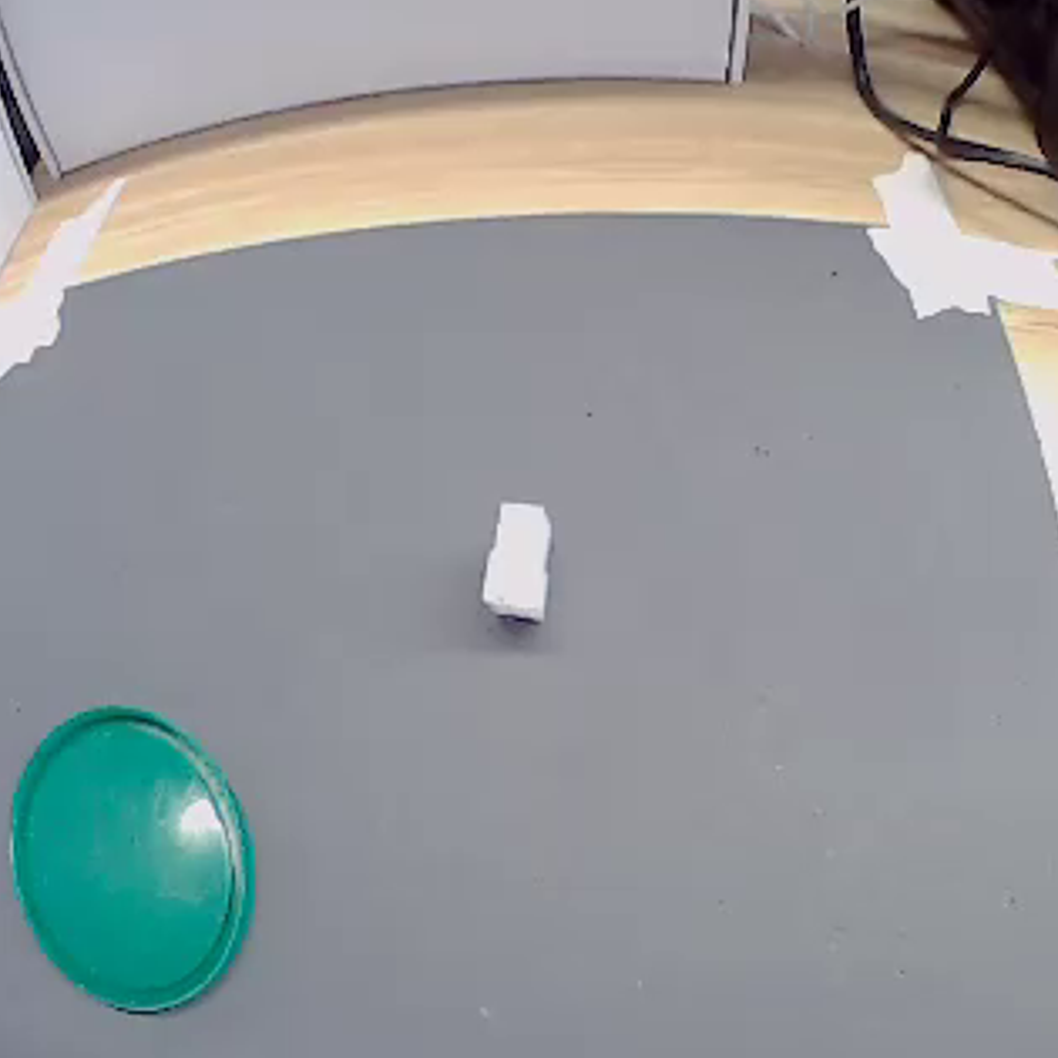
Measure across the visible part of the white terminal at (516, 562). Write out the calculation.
Physical size: about 2.7 cm
Edge pixels: (513, 619), (520, 505)
Size in the image = sqrt((520 - 513)^2 + (619 - 505)^2) = 114 px
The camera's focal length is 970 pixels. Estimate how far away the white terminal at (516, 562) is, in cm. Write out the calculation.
Depth = focal length * physical size / size in the image = 970 * 2.7 / 114 = 23.0 cm
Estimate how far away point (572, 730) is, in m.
0.234
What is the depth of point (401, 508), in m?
0.259
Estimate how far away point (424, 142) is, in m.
0.327
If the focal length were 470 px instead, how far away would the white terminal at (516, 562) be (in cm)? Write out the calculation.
Depth = focal length * physical size / size in the image = 470 * 2.7 / 114 = 11.1 cm
